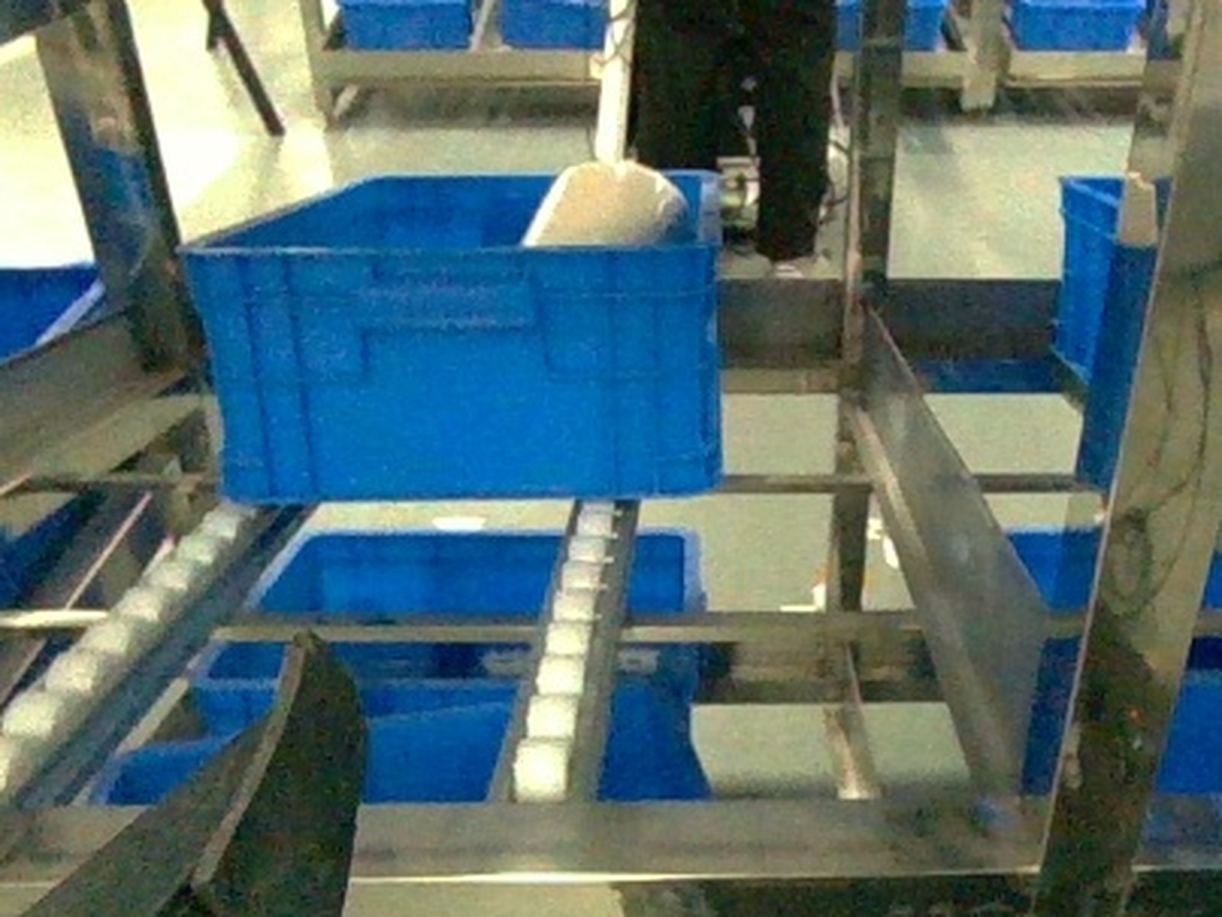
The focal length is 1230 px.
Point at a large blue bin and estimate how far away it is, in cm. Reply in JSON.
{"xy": [400, 352], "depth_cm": 73.5}
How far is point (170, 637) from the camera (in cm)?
65.4
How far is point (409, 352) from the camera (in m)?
0.736
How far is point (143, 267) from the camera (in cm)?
108.3
